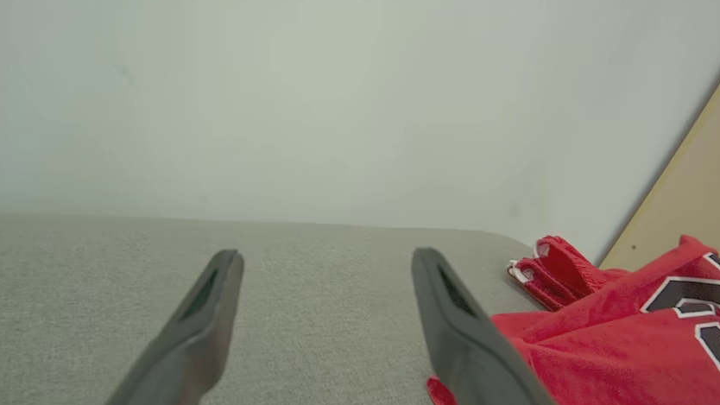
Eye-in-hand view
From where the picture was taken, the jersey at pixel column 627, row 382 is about 261 millimeters away.
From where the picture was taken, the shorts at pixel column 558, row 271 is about 472 millimeters away.
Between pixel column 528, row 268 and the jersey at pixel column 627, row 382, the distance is 234 millimeters.
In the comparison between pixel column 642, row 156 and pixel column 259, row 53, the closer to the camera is pixel column 259, row 53.
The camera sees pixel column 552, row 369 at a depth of 274 millimeters.
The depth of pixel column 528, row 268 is 491 millimeters.
